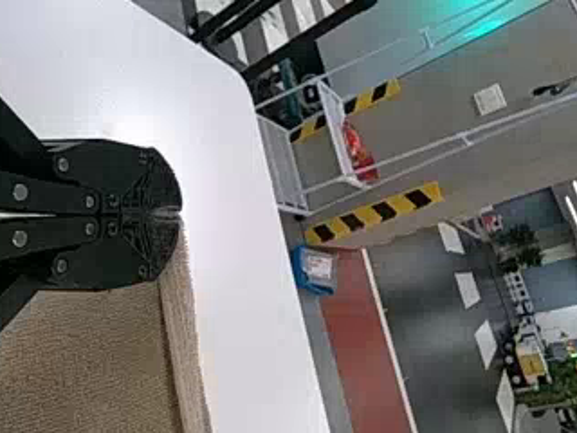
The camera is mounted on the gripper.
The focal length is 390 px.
- depth reading for the spot at pixel (217, 47) (feet): 6.9
- depth diff the spot at pixel (347, 105) - the spot at pixel (201, 240) (feet): 6.0
- the spot at pixel (67, 91) vs the spot at pixel (368, 302) nearer camera: spot at pixel (67, 91)
- estimated depth of the spot at pixel (231, 237) (feet): 1.4
- the spot at pixel (347, 105) to the spot at pixel (67, 91) straight line (feet): 6.7
